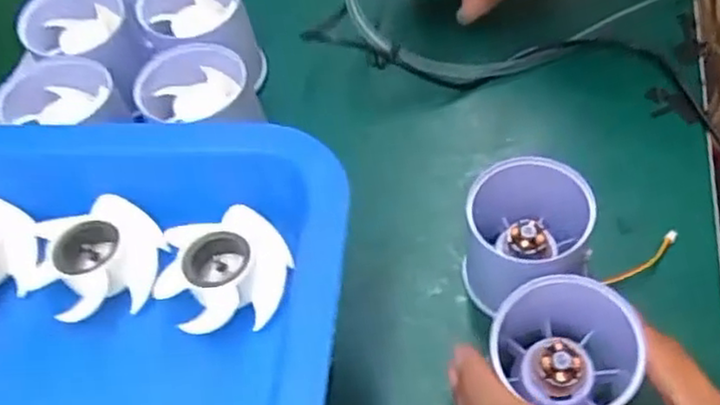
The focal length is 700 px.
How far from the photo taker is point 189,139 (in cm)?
25.9

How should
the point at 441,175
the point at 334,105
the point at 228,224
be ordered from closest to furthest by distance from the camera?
the point at 228,224
the point at 441,175
the point at 334,105

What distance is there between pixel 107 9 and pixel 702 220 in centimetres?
32.0

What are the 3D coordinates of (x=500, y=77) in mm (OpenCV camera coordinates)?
(79, -68, 384)

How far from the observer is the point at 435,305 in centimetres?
31.0

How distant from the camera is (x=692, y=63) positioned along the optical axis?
37.7cm

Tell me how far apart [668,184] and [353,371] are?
18.0cm

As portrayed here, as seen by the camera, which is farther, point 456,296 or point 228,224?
point 456,296

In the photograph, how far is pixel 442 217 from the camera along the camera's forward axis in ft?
1.107

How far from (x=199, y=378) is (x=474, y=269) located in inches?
5.35

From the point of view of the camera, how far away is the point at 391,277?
1.057 ft

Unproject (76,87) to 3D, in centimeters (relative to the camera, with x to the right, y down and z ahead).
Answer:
(-13.5, -5.5, 36.5)

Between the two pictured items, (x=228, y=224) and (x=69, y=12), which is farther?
(x=69, y=12)

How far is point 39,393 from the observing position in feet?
0.798

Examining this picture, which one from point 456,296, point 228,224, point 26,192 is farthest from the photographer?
point 456,296

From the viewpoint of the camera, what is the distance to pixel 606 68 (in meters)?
0.381

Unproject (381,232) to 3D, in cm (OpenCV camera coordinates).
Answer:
(1.2, 1.6, 34.0)

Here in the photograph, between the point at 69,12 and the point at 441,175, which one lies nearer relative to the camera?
the point at 441,175

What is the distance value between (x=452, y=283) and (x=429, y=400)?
0.058m

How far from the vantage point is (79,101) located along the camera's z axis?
0.365m

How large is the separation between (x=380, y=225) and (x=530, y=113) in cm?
10.8

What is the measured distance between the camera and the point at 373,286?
320 millimetres

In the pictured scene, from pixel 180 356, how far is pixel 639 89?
27.4 centimetres
